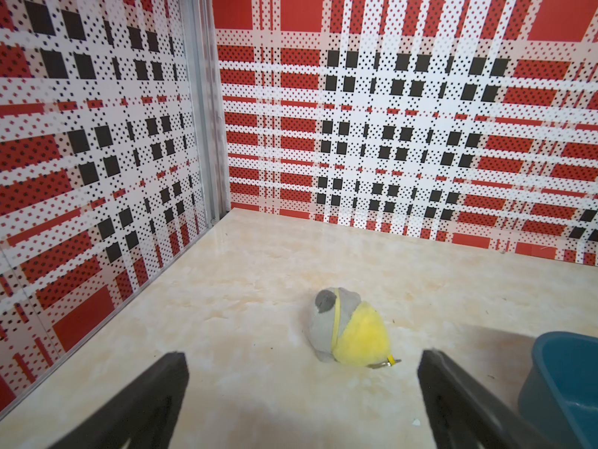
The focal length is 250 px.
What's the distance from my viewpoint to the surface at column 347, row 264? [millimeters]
397 mm
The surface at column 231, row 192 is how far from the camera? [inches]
22.4 in
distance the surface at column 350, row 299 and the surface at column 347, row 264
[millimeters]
146 mm
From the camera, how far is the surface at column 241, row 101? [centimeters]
47.1 cm
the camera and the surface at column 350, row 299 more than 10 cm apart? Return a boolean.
True
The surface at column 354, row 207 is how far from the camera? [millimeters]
530 mm
